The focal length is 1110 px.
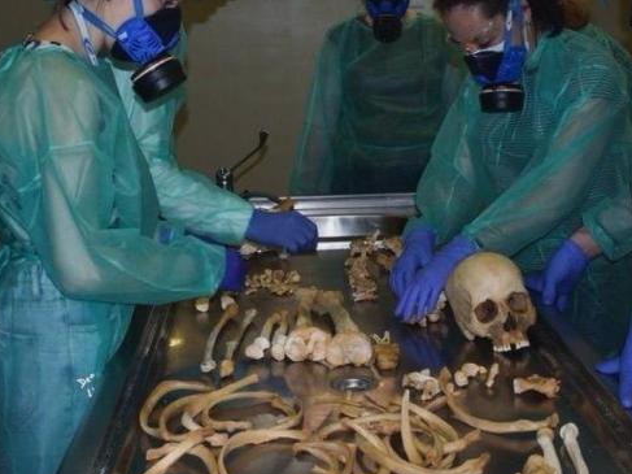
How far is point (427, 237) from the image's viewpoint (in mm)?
2958

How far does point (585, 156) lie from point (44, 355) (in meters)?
1.37

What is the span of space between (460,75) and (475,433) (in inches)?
120

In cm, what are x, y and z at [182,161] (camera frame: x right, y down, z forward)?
(-78, -44, 639)

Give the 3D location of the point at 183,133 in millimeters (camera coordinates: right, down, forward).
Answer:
(-764, -599, 6343)

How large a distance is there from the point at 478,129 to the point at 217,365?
48.1 inches

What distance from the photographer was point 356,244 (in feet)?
10.4

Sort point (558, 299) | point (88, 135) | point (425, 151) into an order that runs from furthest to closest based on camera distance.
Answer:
point (425, 151) > point (558, 299) > point (88, 135)

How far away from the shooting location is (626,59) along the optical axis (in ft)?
10.4

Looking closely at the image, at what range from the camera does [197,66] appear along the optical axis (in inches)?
248

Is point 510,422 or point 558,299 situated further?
point 558,299

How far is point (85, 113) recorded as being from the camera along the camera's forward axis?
2.09 metres

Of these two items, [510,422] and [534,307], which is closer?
[510,422]

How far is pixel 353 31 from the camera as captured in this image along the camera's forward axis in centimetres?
479

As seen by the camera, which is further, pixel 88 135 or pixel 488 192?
pixel 488 192

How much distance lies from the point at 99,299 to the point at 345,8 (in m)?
4.33

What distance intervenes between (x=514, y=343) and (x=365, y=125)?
8.43 ft

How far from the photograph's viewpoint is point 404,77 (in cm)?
475

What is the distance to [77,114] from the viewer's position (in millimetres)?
2084

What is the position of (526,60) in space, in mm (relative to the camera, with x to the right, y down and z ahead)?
(541, -455, 2872)

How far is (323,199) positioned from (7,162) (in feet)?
5.62

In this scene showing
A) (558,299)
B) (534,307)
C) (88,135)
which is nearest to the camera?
(88,135)

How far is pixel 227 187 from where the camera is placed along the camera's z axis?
12.5ft
